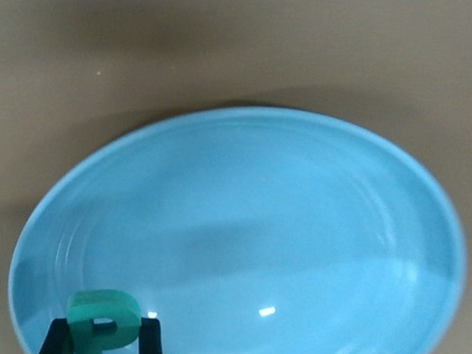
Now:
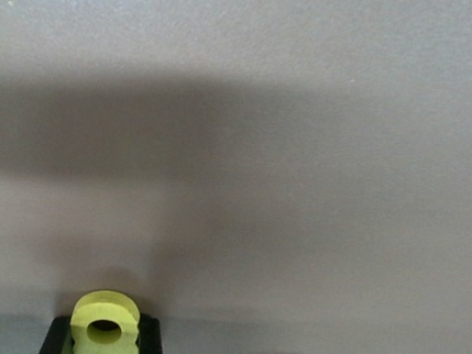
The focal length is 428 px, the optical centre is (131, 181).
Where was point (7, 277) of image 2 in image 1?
out of view
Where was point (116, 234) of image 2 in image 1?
out of view
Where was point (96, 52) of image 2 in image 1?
out of view
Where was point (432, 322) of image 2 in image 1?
out of view
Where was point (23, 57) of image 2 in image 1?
out of view
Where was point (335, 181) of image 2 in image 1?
out of view
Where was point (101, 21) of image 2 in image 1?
out of view
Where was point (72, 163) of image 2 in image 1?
out of view
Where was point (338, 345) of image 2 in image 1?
out of view
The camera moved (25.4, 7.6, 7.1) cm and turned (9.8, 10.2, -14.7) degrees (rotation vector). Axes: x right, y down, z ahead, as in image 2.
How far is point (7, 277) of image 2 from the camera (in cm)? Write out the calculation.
In image 1: out of view, so can't triangulate
Estimated depth ≈ 14.8 cm
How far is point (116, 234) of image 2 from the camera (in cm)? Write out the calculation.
In image 1: out of view, so can't triangulate
Estimated depth ≈ 14.3 cm
